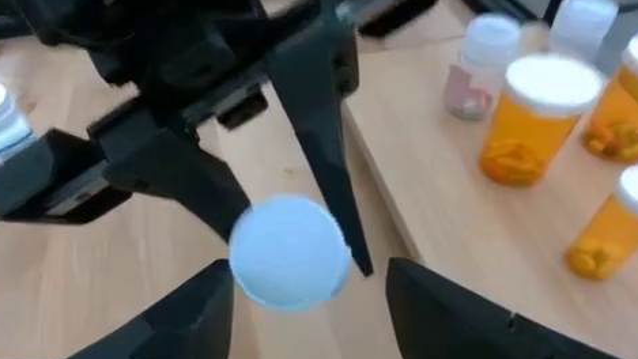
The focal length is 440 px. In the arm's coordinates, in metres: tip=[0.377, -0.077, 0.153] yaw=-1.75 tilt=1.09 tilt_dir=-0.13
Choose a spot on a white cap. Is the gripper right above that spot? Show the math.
White cap: pixel (287, 246)
Spot straight below the gripper: (309, 273)
Gap right in the picture ≈ -0.004 m
Gap up in the picture ≈ -0.001 m
Picture right, in the arm's axes = (cos(yaw), sin(yaw)) = (cos(-1.75), sin(-1.75)) = (-0.178, -0.984)
Picture up, in the arm's axes = (-sin(yaw), cos(yaw)) = (0.984, -0.178)
Move = gap right · picture right + gap up · picture up = -0.004 · (-0.178, -0.984) + (-0.001) · (0.984, -0.178) = (0.000, 0.004) m
Goal = tip + move = (0.377, -0.077) + (0.000, 0.004) = (0.377, -0.073) m
Distance to move = √(0.000² + 0.004²) = 0.004 m
Lined up (within 0.02 m)? 0.004 < 0.02, so yes
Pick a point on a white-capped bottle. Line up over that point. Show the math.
White-capped bottle: pixel (490, 46)
Spot straight below the gripper: (309, 273)
Gap right in the picture ≈ 0.123 m
Gap up in the picture ≈ 0.192 m
Picture right, in the arm's axes = (cos(yaw), sin(yaw)) = (cos(-1.75), sin(-1.75)) = (-0.178, -0.984)
Picture up, in the arm's axes = (-sin(yaw), cos(yaw)) = (0.984, -0.178)
Move = gap right · picture right + gap up · picture up = 0.123 · (-0.178, -0.984) + 0.192 · (0.984, -0.178) = (0.167, -0.155) m
Goal = tip + move = (0.377, -0.077) + (0.167, -0.155) = (0.544, -0.232) m
Distance to move = √(0.167² + (-0.155)²) = 0.228 m
Lined up already (within 0.02 m)? 0.228 ≥ 0.02, so no
